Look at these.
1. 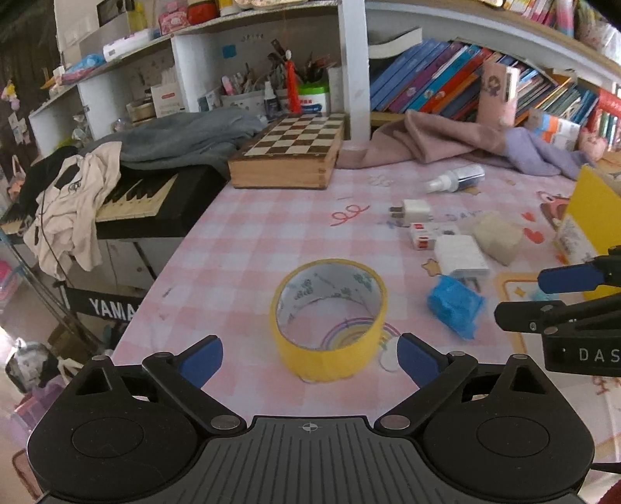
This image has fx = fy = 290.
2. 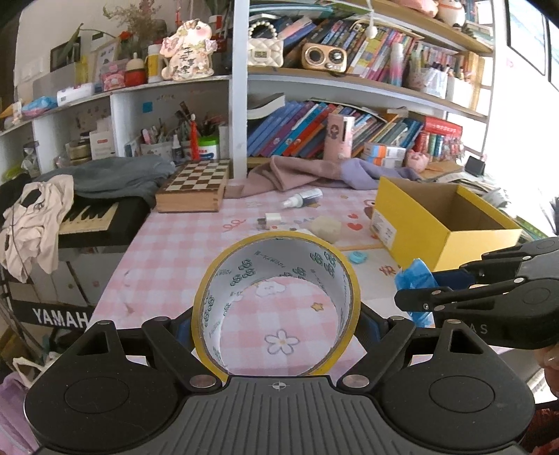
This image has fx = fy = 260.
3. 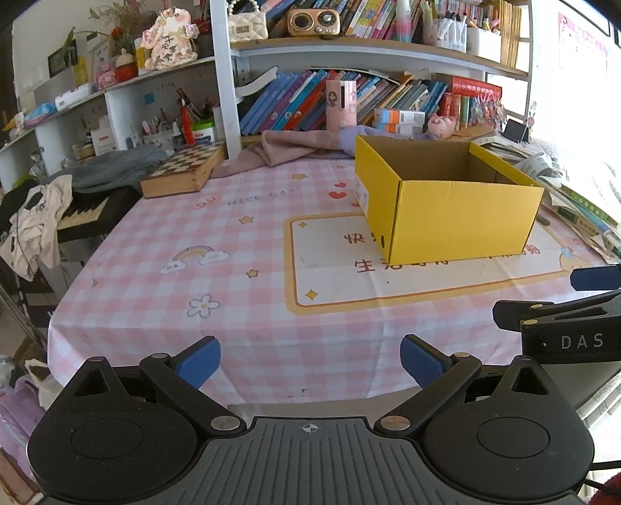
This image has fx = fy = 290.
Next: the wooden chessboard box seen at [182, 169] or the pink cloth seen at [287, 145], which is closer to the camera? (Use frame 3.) wooden chessboard box
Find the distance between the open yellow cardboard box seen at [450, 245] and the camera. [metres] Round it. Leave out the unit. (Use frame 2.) 0.31
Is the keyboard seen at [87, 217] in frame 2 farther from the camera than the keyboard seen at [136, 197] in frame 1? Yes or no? Yes
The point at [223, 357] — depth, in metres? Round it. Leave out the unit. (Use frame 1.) 0.22
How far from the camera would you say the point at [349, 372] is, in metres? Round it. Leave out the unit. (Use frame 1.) 0.20
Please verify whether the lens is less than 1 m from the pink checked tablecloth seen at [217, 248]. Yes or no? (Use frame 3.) Yes
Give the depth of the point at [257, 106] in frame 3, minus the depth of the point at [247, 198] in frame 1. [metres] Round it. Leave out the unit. 0.34
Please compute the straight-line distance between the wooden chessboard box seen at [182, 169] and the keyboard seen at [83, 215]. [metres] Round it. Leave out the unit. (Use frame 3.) 0.28
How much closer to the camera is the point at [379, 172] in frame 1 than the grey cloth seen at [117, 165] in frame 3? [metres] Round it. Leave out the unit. 0.18
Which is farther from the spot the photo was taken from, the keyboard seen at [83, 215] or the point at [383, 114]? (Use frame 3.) point at [383, 114]
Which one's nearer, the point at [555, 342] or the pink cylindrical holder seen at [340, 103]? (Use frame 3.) point at [555, 342]
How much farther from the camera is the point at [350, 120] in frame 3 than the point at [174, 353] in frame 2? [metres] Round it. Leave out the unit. 0.63
